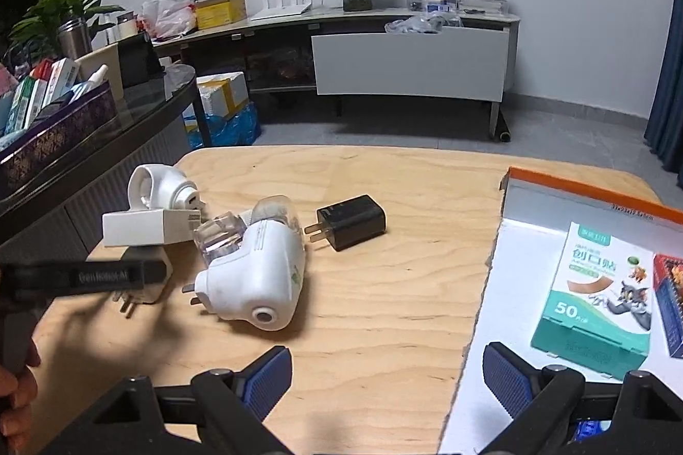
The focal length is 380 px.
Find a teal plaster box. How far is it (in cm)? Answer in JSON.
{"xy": [600, 288], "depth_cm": 21.3}
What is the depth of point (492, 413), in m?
0.19
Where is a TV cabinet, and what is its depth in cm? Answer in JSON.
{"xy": [410, 62], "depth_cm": 107.4}
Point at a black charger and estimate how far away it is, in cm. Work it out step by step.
Position in the image: (351, 221)
Opposite edges: (310, 236), (384, 212)
Size in the image = √((384 - 310)² + (236 - 212)²) = 78 px
Physical size ≈ 6.5 cm
Distance from the camera = focal length × physical size / size in the image = 380 × 6.5 / 78 = 31.7 cm
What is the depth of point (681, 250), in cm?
25.9
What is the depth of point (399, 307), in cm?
25.4
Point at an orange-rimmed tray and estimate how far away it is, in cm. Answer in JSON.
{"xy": [615, 202], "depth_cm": 26.8}
